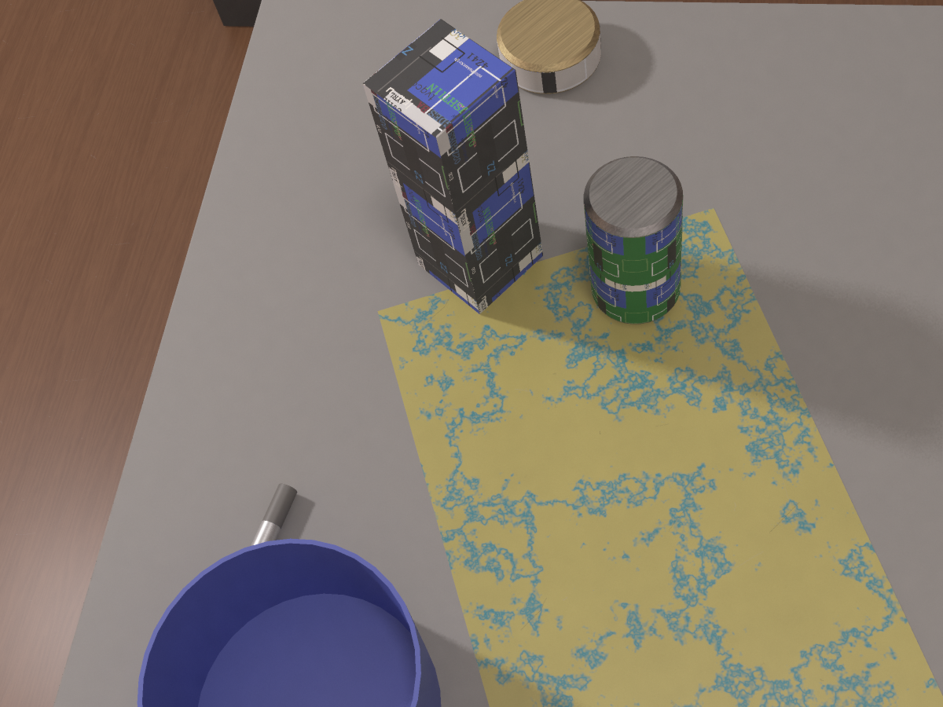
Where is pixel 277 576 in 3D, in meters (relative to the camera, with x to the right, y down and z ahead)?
(-0.126, 0.145, 0.821)

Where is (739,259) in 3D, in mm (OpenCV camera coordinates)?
(200, -70, 945)

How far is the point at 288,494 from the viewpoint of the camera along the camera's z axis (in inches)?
34.88

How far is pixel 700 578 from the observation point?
831mm

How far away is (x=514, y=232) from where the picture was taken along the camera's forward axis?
2.990ft

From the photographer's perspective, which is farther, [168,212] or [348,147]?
[168,212]

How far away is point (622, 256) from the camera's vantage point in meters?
0.848

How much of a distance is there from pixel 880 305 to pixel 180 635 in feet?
1.758

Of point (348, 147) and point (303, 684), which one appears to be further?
point (348, 147)

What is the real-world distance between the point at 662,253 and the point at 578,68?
241 millimetres

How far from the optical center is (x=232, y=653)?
2.771 ft

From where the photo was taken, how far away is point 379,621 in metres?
0.842

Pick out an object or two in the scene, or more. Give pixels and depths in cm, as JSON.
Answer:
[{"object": "battery", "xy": [275, 514], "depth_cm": 87.9}]

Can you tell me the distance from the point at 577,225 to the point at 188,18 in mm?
1635

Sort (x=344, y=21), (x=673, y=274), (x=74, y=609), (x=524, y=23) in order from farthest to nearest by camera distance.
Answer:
(x=74, y=609) → (x=344, y=21) → (x=524, y=23) → (x=673, y=274)

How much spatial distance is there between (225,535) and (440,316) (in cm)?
22.6

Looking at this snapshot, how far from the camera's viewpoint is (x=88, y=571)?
1869 mm

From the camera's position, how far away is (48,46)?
2407 millimetres
